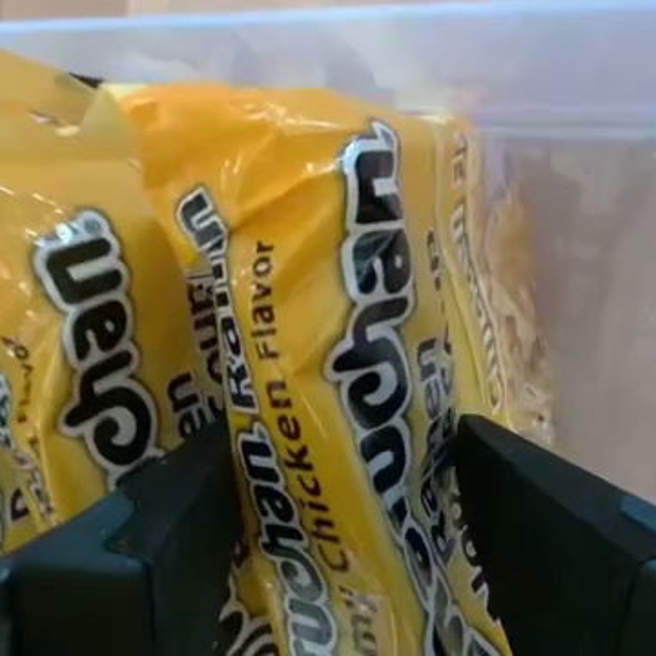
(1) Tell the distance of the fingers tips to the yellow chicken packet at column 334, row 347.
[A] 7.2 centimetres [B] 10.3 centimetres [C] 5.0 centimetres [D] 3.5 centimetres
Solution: [D] 3.5 centimetres
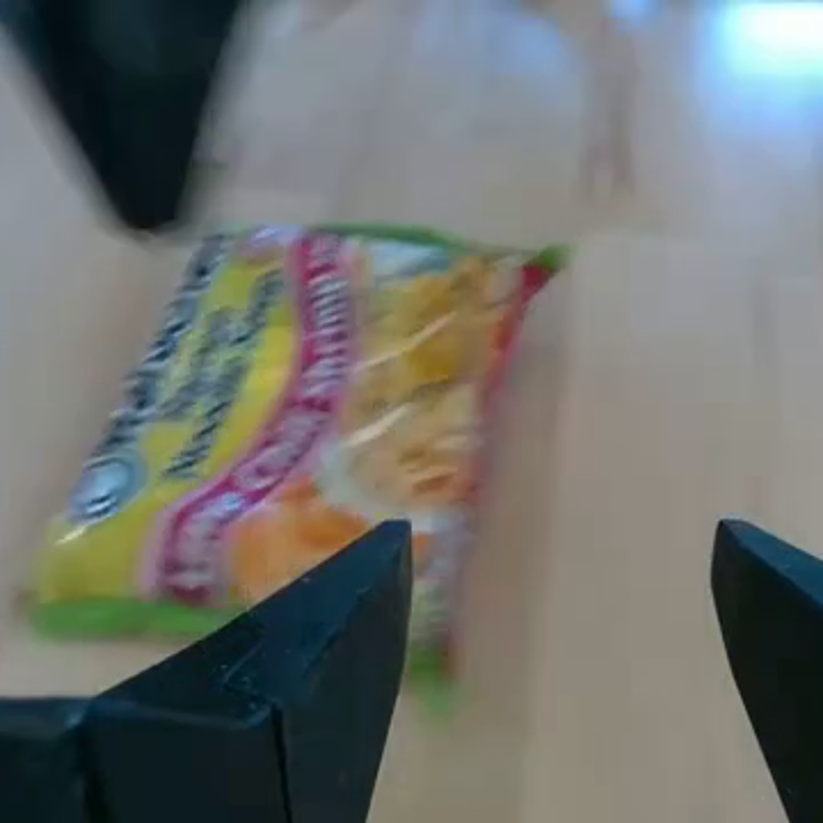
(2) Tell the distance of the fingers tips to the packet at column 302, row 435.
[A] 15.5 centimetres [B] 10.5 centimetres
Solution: [B] 10.5 centimetres
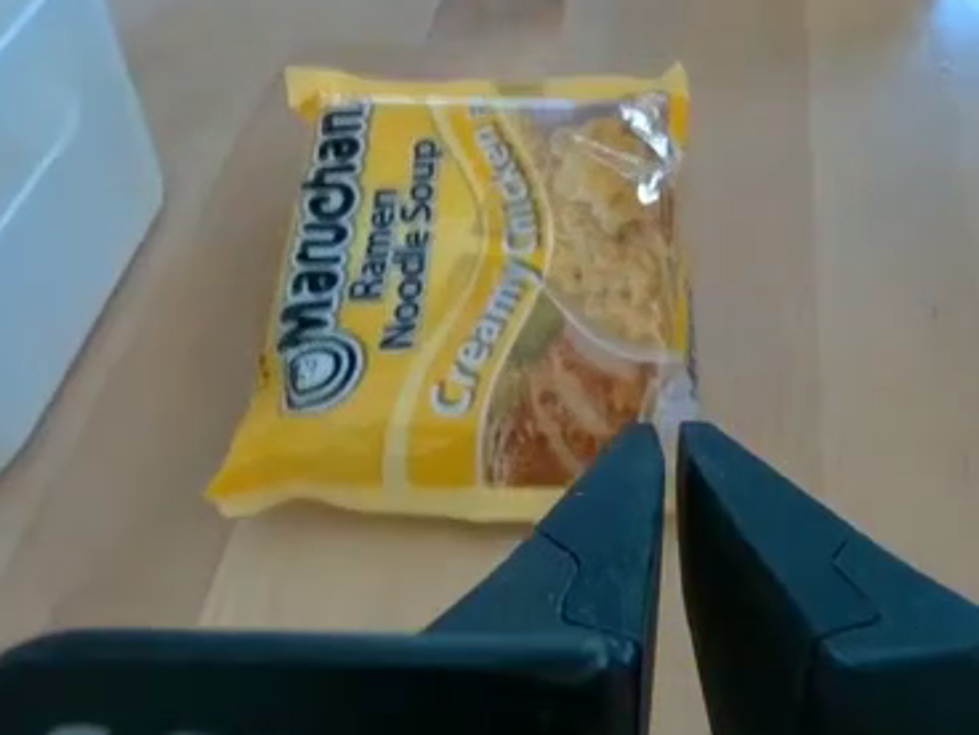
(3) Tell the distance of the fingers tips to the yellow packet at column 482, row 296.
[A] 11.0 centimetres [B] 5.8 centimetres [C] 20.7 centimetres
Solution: [A] 11.0 centimetres
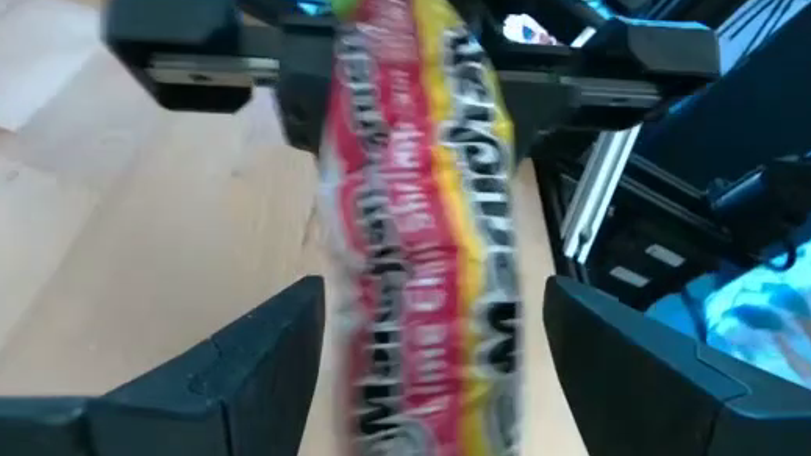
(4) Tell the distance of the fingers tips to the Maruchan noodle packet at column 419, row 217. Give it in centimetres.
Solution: 1.7 centimetres.
